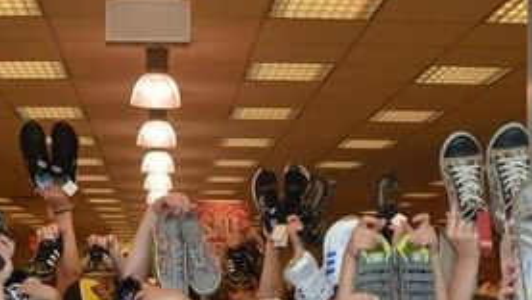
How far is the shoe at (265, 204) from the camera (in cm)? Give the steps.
Edge pixels: (263, 167), (270, 233)
Real size parallel to the image plane ~ 18.7 cm
Size in the image = sqrt((270 - 263)**2 + (233 - 167)**2) = 66 px
Focal length ~ 1100 px
Depth = focal length * real size / size in the image = 1100 * 18.7 / 66 = 311.7 cm
